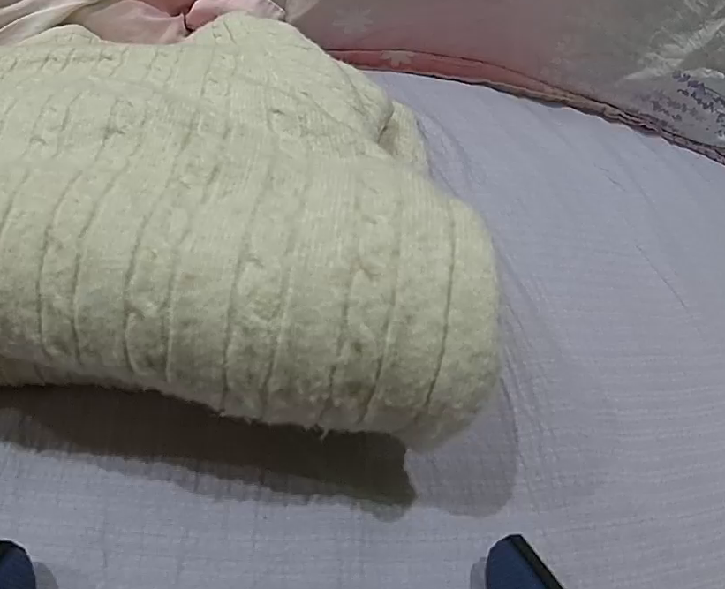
What's the camera's distance to point (673, 366)? Reply in plain English. Approximately 16.8cm.
Report the depth value at point (452, 223). Reply in plain English. Around 10.8cm.
What's the distance to point (2, 402) from the camera position? Reply in plain English. Its depth is about 11.5cm.
At what distance from the camera does point (169, 154) appear? Reply in plain English. About 10.9cm from the camera.
depth from camera for point (308, 92)
Reply in plain English. It's roughly 15.7cm from the lens.
